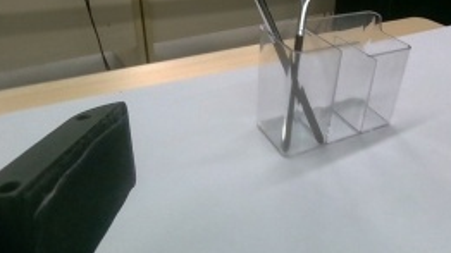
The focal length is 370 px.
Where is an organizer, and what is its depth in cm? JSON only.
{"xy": [329, 85], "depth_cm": 30.4}
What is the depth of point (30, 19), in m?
1.258
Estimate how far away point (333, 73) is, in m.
0.300
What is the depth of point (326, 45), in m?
0.307
